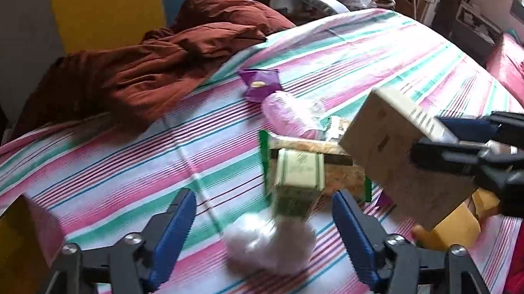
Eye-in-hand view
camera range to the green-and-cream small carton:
5.9 inches
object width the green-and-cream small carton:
1.2 inches
